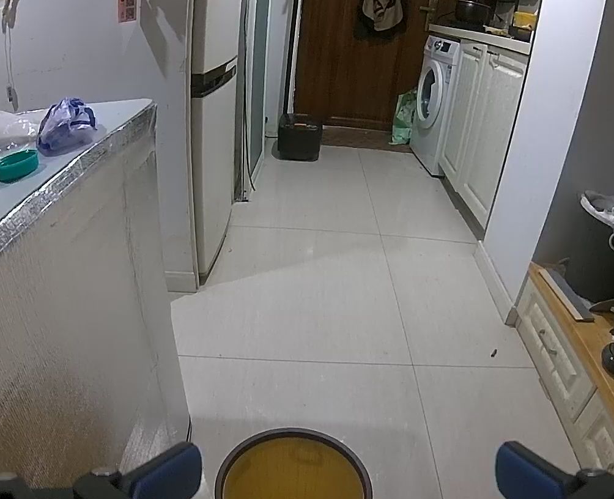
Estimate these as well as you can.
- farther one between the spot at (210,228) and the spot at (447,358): spot at (210,228)
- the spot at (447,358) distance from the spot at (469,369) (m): 0.08
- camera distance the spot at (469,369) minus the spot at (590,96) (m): 0.21
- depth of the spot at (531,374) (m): 1.24
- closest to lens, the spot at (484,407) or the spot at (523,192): spot at (484,407)
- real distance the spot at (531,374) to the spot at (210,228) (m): 1.16
